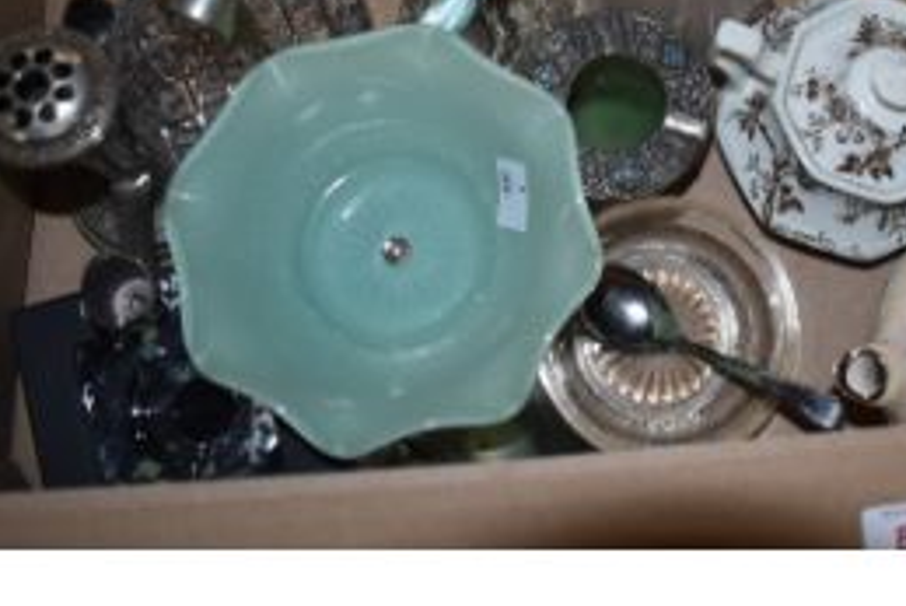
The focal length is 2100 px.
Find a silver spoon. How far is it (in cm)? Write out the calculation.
Pixel: (662, 331)
Edge pixels: (592, 292), (841, 425)
Size in the image = sqrt((841 - 592)**2 + (425 - 292)**2) = 282 px
Actual size ~ 12.7 cm
Distance = focal length * actual size / size in the image = 2100 * 12.7 / 282 = 94.6 cm
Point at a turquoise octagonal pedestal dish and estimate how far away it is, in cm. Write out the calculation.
Pixel: (383, 239)
Edge pixels: (187, 341), (571, 134)
Size in the image = sqrt((571 - 187)**2 + (341 - 134)**2) = 436 px
Actual size ~ 18.0 cm
Distance = focal length * actual size / size in the image = 2100 * 18.0 / 436 = 86.7 cm
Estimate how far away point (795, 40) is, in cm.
96.5
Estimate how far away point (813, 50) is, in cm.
96.2
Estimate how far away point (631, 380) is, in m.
0.985
